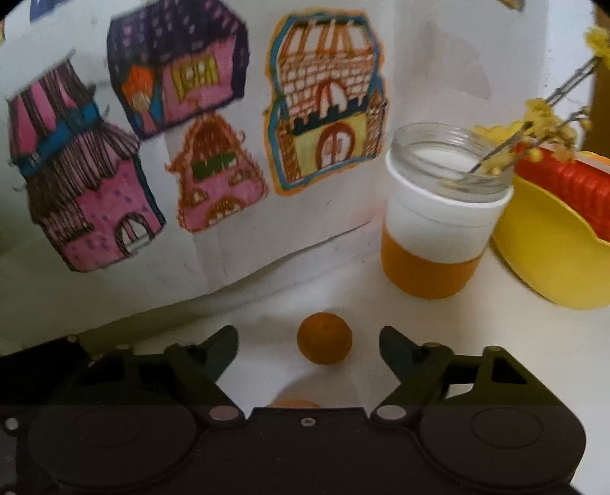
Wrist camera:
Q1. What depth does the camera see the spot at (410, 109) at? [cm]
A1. 16.3 cm

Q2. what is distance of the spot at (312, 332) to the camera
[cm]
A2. 16.3 cm

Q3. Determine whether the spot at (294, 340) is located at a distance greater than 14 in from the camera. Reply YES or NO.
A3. NO

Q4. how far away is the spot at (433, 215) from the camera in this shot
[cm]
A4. 14.6 cm

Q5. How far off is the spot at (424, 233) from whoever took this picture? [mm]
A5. 159 mm

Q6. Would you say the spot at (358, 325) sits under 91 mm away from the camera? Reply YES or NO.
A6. NO

